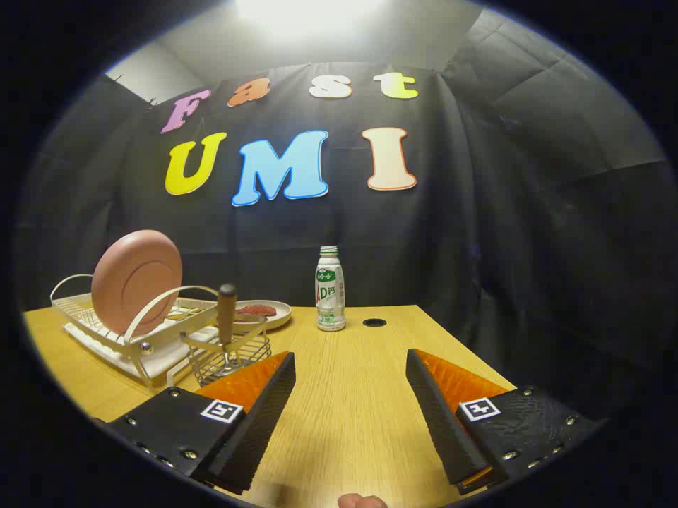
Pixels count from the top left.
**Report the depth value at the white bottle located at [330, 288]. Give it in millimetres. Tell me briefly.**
The depth is 438 mm.

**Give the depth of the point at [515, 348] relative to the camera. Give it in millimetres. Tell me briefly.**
I'd say 437 mm.

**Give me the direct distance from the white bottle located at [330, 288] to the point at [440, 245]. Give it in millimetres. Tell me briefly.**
420 mm or so.

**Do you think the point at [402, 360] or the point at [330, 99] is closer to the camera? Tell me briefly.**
The point at [402, 360], I think.

